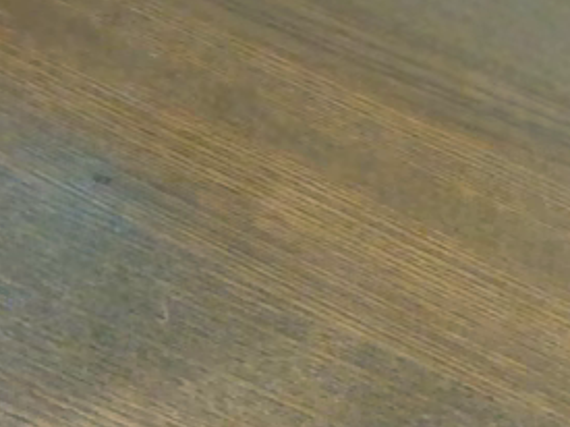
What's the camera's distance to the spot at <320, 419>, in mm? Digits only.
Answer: 200
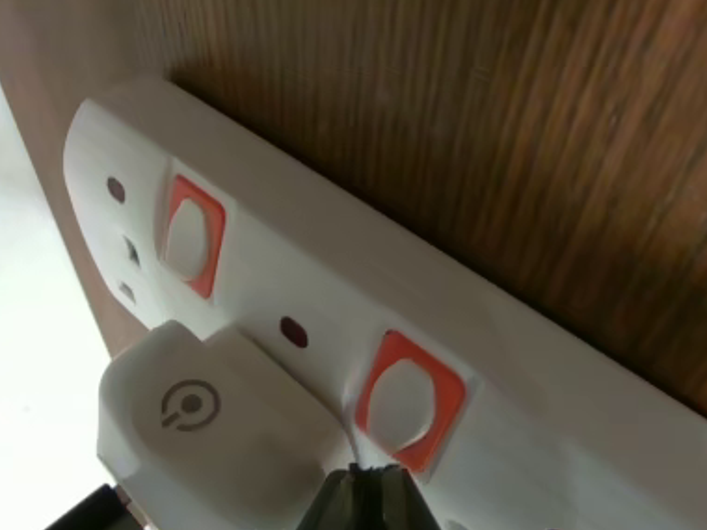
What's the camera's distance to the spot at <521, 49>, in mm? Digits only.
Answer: 77
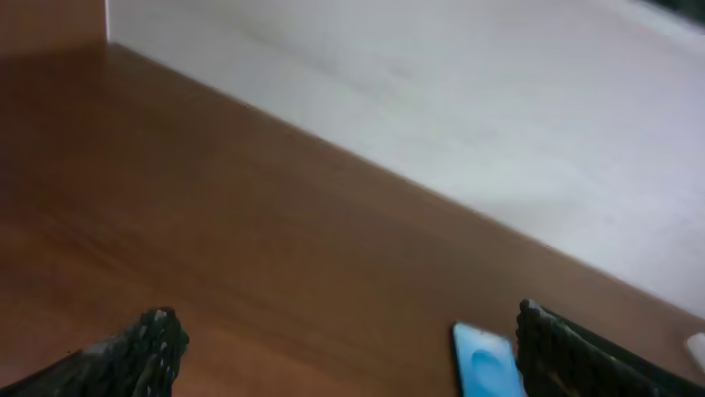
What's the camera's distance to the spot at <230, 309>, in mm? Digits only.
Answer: 321
